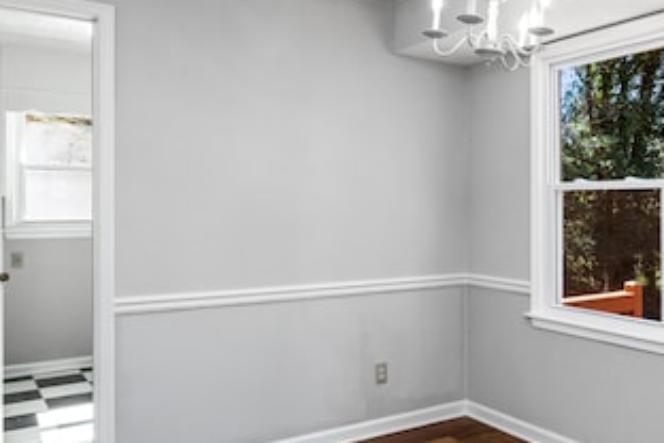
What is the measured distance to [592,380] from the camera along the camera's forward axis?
323 cm

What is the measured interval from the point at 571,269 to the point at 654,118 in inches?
35.9

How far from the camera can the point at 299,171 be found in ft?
12.0

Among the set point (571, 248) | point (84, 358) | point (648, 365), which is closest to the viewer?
point (648, 365)

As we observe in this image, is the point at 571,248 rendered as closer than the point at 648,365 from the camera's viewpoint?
No

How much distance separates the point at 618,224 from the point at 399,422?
1.68 metres

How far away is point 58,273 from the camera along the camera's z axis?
565 centimetres

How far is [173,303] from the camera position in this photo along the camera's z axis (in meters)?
3.36

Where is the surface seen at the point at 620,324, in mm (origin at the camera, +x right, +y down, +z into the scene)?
(1385, 498, 3115)

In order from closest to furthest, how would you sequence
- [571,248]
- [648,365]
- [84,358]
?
1. [648,365]
2. [571,248]
3. [84,358]

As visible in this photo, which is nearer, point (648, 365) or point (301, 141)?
point (648, 365)

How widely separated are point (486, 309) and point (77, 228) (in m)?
3.39

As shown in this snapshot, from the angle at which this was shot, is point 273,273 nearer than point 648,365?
No

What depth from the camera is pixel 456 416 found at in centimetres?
409

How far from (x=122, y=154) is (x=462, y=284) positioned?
80.8 inches

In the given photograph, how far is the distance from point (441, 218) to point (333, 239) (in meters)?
0.73

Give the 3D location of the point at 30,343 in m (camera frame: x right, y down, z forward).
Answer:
(-2.20, 0.92, 5.57)

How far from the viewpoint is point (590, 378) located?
128 inches

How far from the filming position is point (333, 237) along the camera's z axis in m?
3.76

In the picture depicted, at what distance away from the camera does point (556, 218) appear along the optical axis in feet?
11.6

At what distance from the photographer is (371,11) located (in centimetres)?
385

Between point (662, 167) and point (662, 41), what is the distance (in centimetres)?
57

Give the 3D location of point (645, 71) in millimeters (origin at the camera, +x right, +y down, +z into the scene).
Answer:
(1478, -709, 3039)
